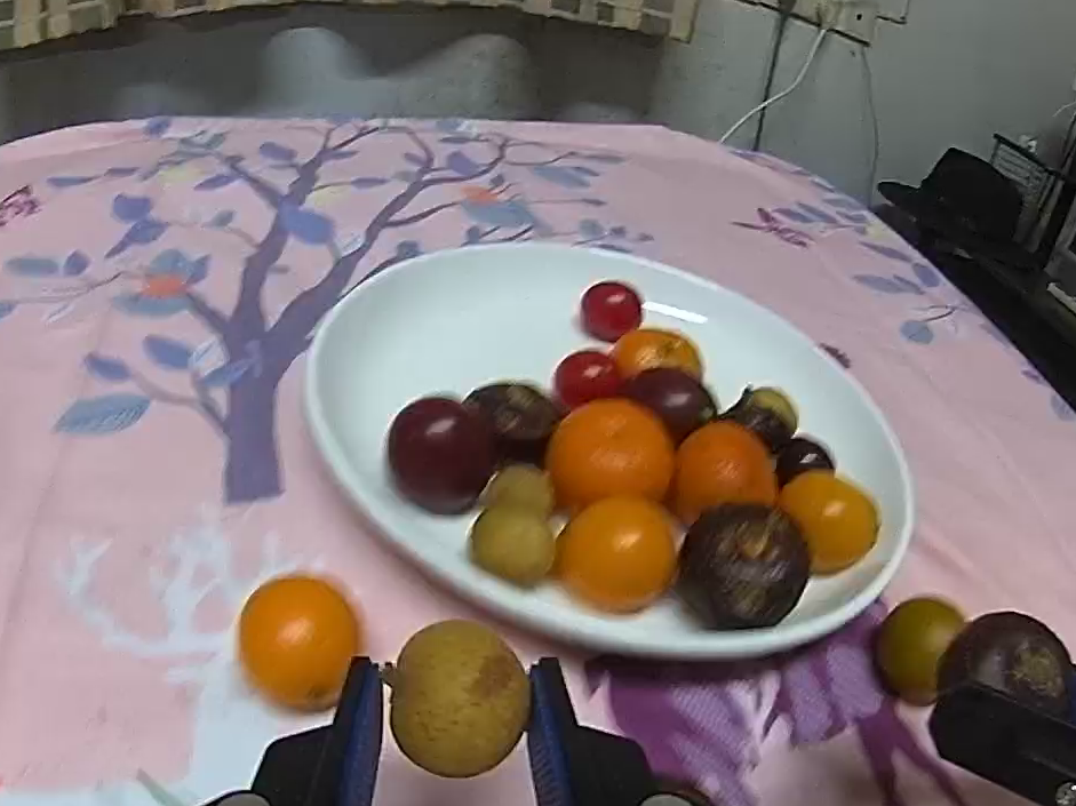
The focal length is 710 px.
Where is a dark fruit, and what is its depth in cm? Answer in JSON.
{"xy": [438, 444], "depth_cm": 23.0}
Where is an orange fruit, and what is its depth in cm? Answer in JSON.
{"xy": [616, 552], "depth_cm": 20.8}
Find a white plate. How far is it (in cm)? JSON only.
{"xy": [451, 320], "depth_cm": 33.3}
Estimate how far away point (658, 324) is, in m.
0.355
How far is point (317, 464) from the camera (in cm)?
27.1
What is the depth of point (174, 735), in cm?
18.9
